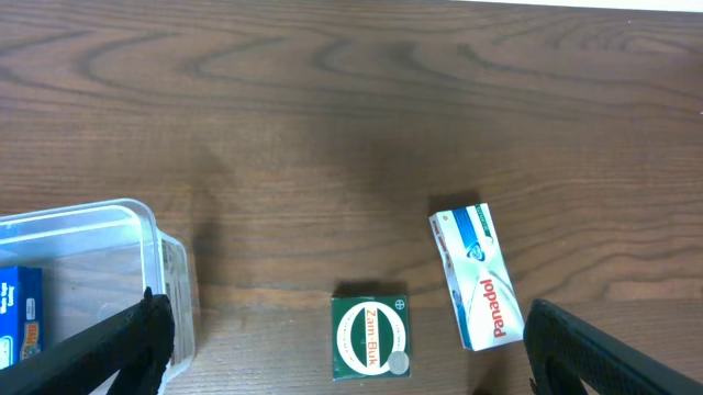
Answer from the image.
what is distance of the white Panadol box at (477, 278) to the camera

11.9 in

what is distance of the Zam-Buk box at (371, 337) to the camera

11.2 in

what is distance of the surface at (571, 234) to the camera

14.0 in

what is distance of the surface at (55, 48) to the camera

14.1 in

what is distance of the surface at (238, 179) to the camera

13.3 in

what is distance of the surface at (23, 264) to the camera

11.8 in

